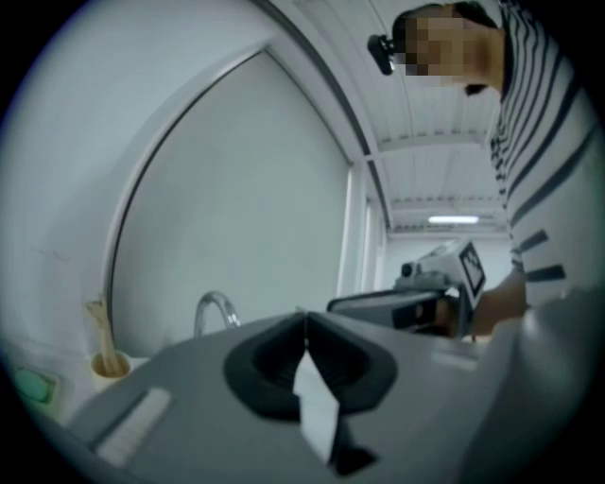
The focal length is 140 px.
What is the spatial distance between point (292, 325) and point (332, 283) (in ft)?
4.005

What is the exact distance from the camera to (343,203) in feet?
4.866

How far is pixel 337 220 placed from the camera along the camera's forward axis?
4.347ft

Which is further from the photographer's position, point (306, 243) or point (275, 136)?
point (306, 243)

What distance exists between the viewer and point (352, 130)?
1.294 meters

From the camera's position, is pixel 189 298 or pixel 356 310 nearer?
pixel 356 310

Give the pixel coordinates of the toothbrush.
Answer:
[107,341]

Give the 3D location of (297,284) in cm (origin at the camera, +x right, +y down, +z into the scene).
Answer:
(-3.6, 25.8, 83.1)

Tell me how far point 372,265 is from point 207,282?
7.220 ft

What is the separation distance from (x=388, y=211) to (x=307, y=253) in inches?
105.48

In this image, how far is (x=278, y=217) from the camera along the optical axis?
2.346ft

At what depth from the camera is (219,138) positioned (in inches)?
17.53

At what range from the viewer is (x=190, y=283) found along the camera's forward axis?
0.381 meters

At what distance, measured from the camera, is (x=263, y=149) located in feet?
2.051

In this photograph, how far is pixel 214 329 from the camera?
1.395 feet

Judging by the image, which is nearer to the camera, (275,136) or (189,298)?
(189,298)

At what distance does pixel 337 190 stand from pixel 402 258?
3.362 meters

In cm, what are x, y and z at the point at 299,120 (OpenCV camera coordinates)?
(-3.1, -88.5, 86.2)
